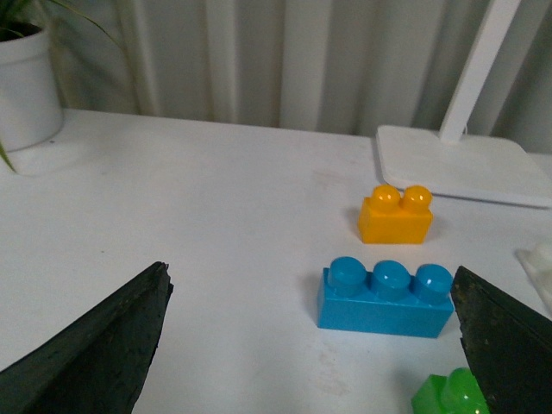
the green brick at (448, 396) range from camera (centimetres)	18.8
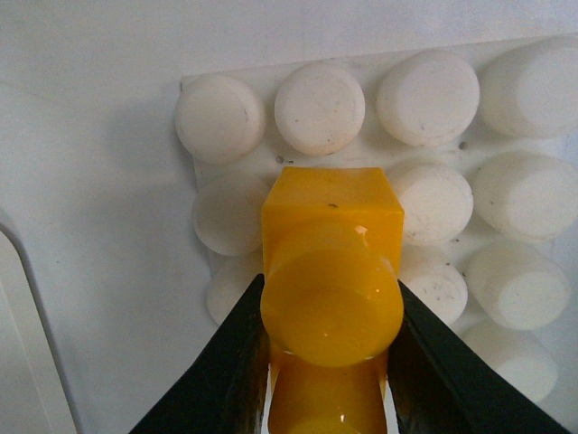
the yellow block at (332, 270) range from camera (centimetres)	6.7
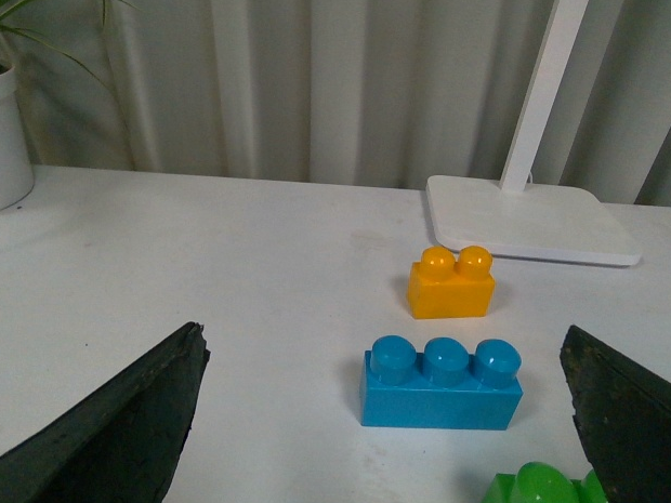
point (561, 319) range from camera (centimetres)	37.7
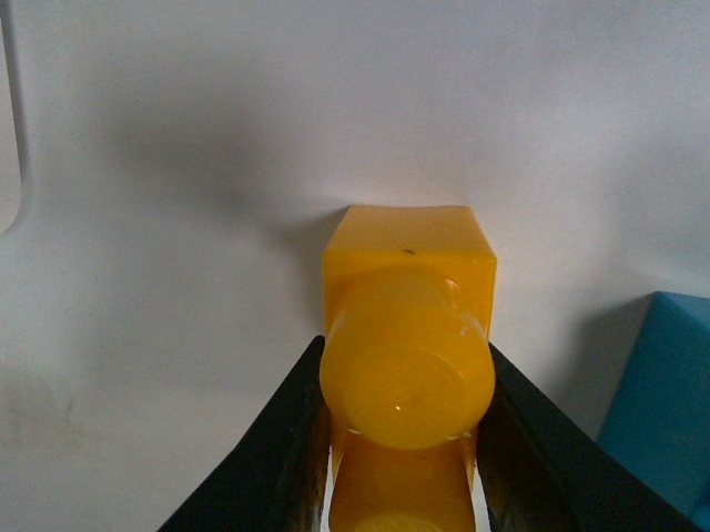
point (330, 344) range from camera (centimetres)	7.5
